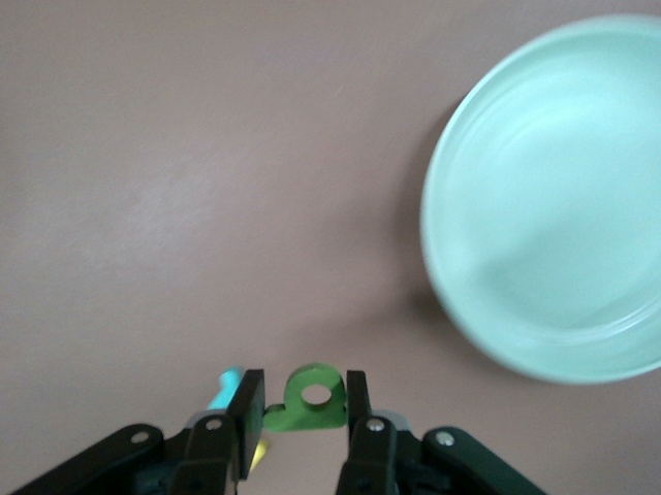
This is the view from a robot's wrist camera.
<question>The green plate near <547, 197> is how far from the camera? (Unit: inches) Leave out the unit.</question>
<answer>9.5</answer>
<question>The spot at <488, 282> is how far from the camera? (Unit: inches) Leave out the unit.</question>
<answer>9.6</answer>
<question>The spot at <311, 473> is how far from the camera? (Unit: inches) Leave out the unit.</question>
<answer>10.6</answer>
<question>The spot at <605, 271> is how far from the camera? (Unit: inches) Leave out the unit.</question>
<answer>9.7</answer>
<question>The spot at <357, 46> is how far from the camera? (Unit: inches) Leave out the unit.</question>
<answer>9.2</answer>
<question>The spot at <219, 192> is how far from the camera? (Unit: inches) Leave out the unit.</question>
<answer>9.7</answer>
